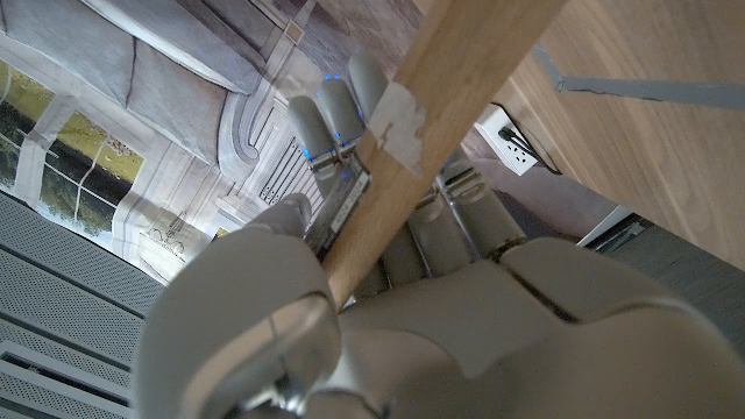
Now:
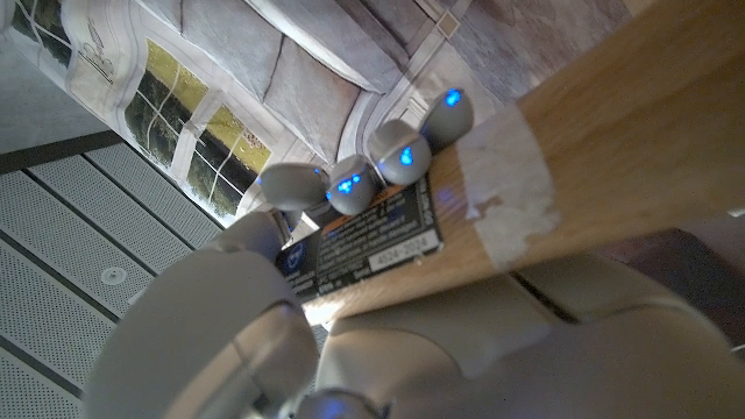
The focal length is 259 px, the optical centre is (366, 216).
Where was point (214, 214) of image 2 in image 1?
[85, 234]
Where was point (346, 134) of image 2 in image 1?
[222, 134]
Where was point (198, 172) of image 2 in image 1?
[54, 188]
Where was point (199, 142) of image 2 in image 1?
[50, 154]
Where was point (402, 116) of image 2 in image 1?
[270, 115]
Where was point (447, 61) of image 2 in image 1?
[300, 64]
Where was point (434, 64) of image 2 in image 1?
[289, 67]
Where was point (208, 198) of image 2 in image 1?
[74, 216]
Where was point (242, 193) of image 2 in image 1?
[115, 206]
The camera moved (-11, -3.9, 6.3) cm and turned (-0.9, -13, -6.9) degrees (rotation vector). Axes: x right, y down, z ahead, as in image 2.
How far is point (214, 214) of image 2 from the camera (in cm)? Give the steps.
Same point in image 1: (85, 234)
Lens distortion: small
Corrected for the turn = (85, 234) rotated by (0.9, 13, 6.9) degrees = (189, 202)
Parallax in x = 189 − 214 = -25 px
Pixels from centre = 189 − 366 = -177 px
Depth = (focal length × move right − pixels from centre × move ahead) ÷ parallax = (259 × (-11) − (-177) × 6.3) ÷ (-25) = (-2849 − (-1115.1)) ÷ (-25) = -1733.9 ÷ (-25) = 69.4 cm
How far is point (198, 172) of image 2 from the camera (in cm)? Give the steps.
Same point in image 1: (54, 188)
Lens distortion: small
Corrected for the turn = (54, 188) rotated by (0.9, 13, 6.9) degrees = (172, 163)
Parallax in x = 172 − 198 = -26 px
Pixels from centre = 172 − 366 = -194 px
Depth = (focal length × move right − pixels from centre × move ahead) ÷ parallax = (259 × (-11) − (-194) × 6.3) ÷ (-26) = (-2849 − (-1222.2)) ÷ (-26) = -1626.8 ÷ (-26) = 62.6 cm
